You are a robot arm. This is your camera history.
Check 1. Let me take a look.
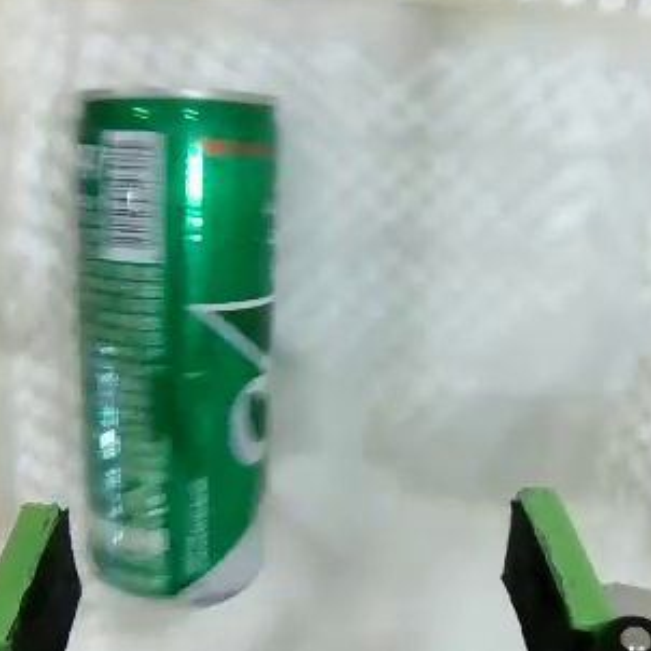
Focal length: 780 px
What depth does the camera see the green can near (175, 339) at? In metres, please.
The green can near (175, 339) has a depth from the camera of 0.174 meters.
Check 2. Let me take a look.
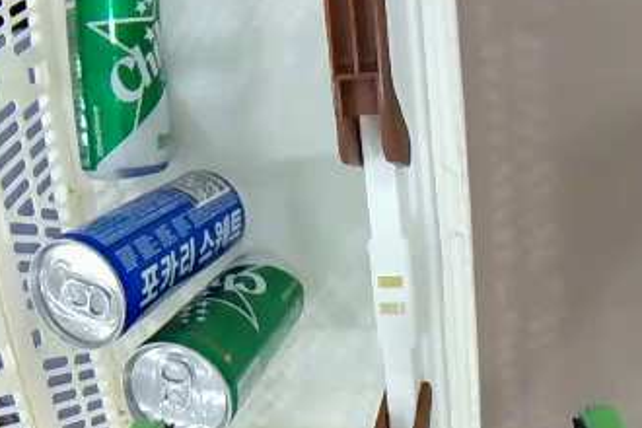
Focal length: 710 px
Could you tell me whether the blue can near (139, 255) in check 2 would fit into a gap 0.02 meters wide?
no
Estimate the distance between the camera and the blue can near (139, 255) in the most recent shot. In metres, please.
The depth of the blue can near (139, 255) in the most recent shot is 0.296 meters.
